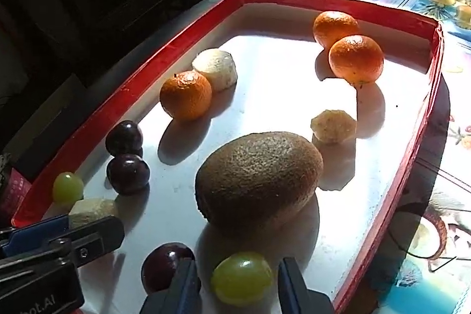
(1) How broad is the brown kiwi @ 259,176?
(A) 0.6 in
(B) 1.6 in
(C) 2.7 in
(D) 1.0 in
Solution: B
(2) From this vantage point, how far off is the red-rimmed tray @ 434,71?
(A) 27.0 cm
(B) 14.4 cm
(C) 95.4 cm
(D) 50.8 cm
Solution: B
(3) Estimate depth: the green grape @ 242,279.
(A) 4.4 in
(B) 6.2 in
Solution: A
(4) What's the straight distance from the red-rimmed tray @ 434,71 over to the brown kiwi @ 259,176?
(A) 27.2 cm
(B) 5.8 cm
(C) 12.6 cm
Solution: C
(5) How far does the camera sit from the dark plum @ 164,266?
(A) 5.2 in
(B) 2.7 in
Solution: A
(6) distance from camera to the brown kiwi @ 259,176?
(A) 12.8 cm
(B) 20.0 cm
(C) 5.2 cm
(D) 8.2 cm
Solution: A
